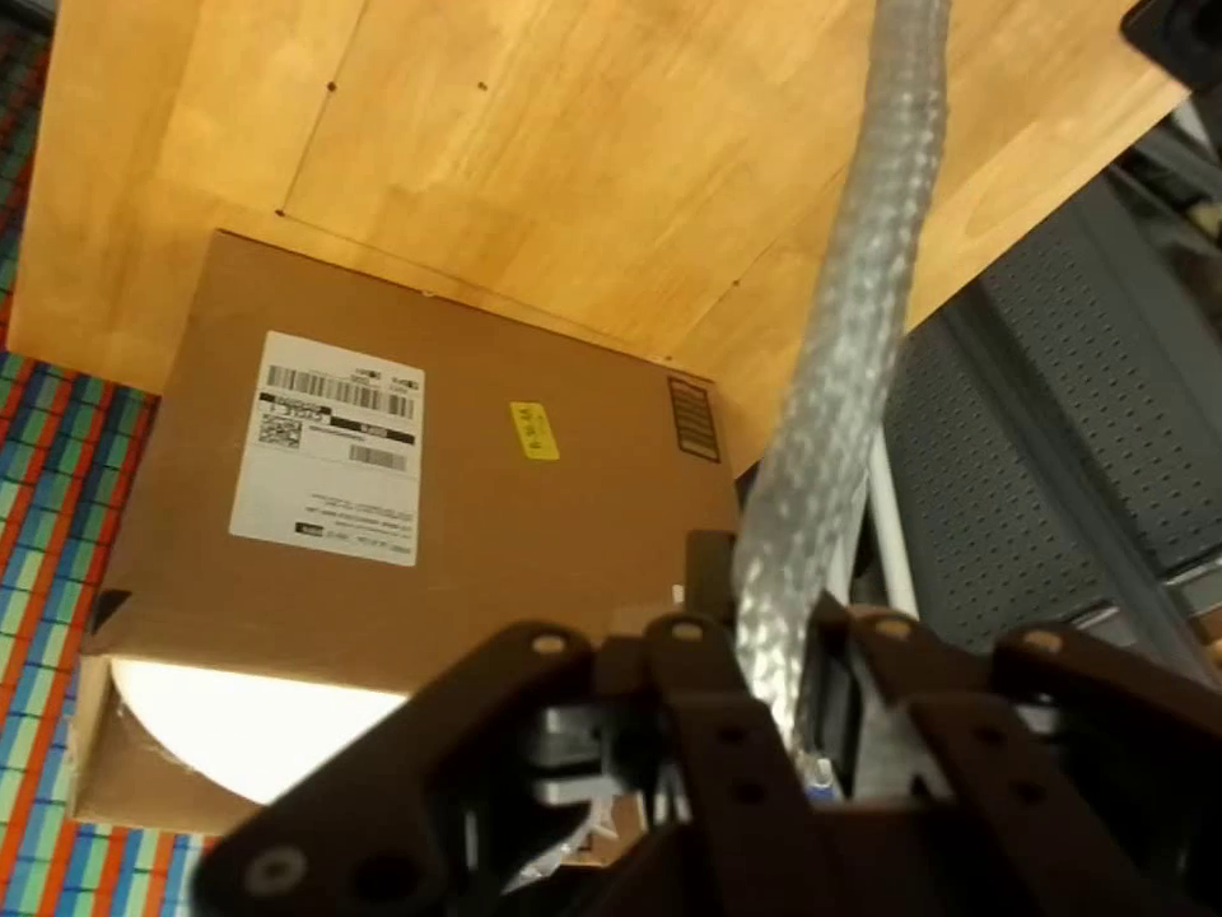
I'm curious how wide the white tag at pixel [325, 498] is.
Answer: It's about 10.1 cm across.
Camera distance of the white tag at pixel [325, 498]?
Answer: About 53.1 cm.
